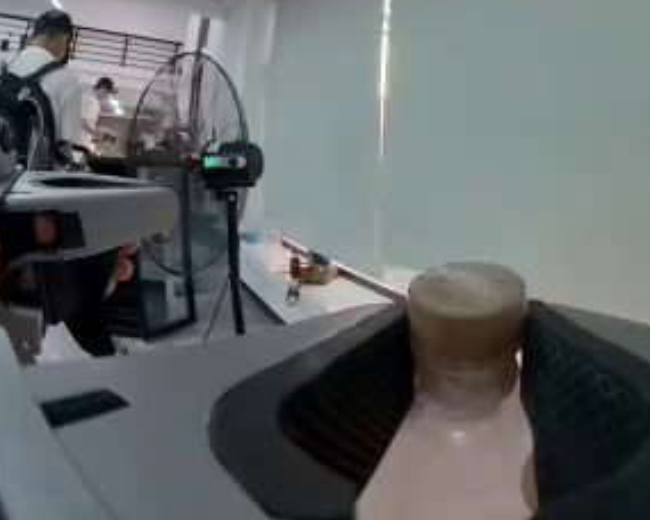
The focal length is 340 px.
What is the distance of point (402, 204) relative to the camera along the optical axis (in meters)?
1.425

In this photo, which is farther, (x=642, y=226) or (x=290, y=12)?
(x=290, y=12)

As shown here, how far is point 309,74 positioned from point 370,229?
117.2cm

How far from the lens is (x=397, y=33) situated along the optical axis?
1.277 meters

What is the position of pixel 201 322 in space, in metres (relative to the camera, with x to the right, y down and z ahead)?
(-0.830, 0.437, 2.559)

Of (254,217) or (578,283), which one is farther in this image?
(254,217)

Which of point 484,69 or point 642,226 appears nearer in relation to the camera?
point 642,226

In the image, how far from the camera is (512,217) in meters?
0.957

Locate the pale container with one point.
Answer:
[441,500]

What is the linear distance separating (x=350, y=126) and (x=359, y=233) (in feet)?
1.816

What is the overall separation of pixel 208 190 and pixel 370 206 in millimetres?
725

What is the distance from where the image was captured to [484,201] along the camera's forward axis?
3.419 feet

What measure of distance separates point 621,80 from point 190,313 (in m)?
2.640

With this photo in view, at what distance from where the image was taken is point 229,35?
3.244 m

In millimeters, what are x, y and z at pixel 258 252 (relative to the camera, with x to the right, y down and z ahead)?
(-491, -51, 2784)

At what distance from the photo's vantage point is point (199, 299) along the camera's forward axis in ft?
9.626

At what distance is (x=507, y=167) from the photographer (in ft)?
3.056

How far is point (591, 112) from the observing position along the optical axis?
644 mm
